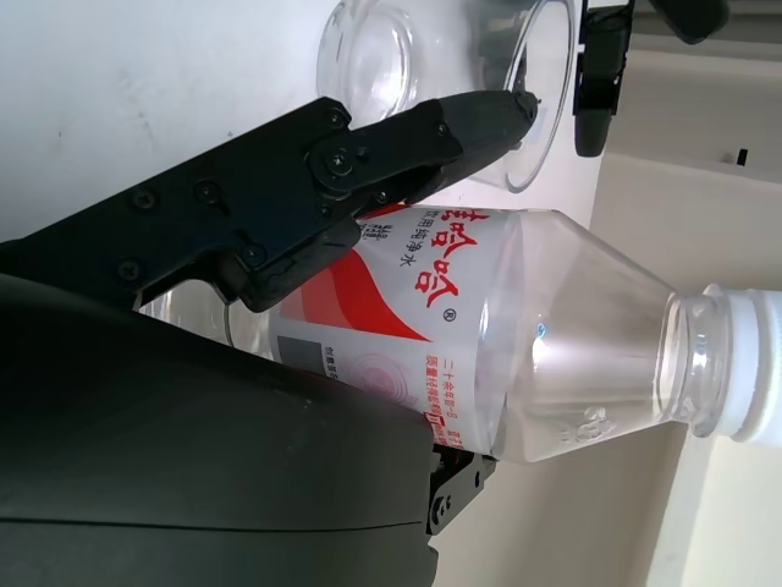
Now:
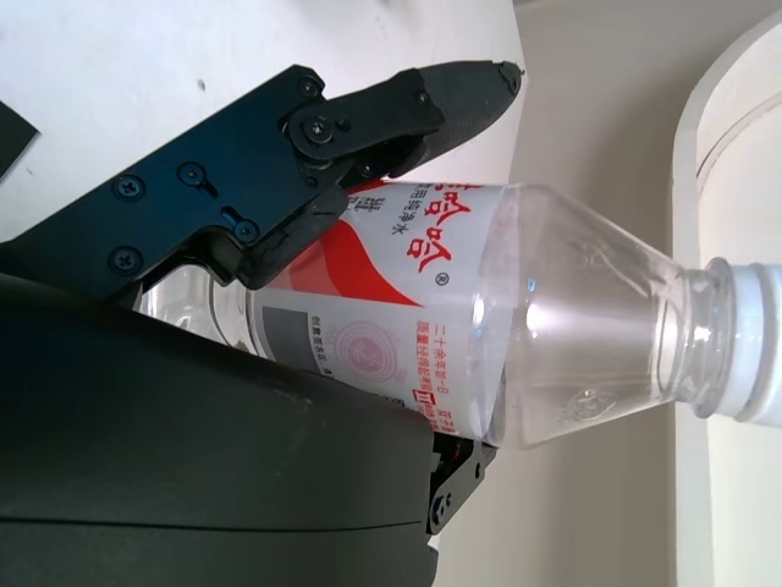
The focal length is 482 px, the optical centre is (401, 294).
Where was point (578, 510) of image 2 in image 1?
out of view
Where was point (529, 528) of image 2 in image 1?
out of view
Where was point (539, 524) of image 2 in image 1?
out of view
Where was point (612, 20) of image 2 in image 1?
[695, 203]
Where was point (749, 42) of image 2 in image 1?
out of view
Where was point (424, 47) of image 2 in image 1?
[505, 203]
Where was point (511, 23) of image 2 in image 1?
[594, 174]
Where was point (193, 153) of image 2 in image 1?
on the gripper
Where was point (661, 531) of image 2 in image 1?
out of view
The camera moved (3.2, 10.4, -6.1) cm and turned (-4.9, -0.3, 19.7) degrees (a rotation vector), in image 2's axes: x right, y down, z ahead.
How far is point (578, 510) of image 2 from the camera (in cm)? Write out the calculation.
Match in image 1: out of view, so can't triangulate
Depth ≈ 63.2 cm
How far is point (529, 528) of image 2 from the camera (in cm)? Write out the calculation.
Match in image 1: out of view, so can't triangulate
Depth ≈ 64.1 cm
